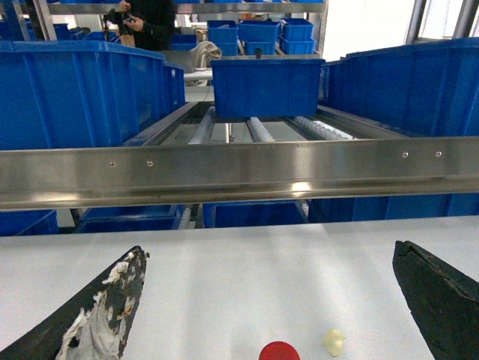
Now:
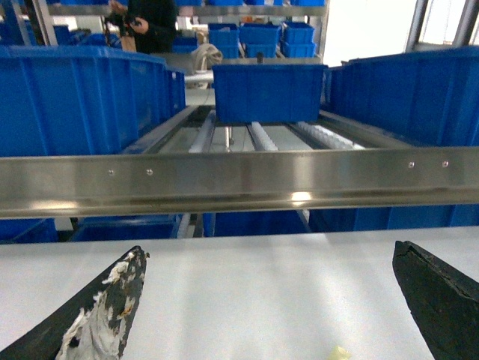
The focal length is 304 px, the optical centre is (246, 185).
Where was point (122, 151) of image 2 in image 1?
[123, 143]
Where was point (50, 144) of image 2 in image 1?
[53, 137]
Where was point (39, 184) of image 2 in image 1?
[42, 176]
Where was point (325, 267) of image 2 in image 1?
[322, 255]
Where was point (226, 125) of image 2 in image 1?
[225, 121]
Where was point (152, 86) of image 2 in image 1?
[151, 81]
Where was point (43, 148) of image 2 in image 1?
[46, 141]
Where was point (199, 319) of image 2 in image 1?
[199, 305]
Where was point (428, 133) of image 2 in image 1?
[423, 125]
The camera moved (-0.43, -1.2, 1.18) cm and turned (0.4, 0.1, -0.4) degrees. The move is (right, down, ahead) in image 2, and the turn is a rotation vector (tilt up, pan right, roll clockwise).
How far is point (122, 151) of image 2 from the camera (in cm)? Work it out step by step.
Match in image 1: (123, 143)
Lens distortion: small
Corrected for the turn = (123, 143) rotated by (-0.4, -0.1, 0.4) degrees = (123, 144)
Shift in y = 144 - 151 = -7 px, too small to triangulate
Depth by eye ~ 47.7 cm
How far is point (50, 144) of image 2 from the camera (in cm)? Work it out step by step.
Match in image 1: (53, 137)
Lens distortion: small
Corrected for the turn = (53, 137) rotated by (-0.4, -0.1, 0.4) degrees = (53, 138)
Shift in y = 138 - 144 = -6 px, too small to triangulate
Depth by eye ~ 44.5 cm
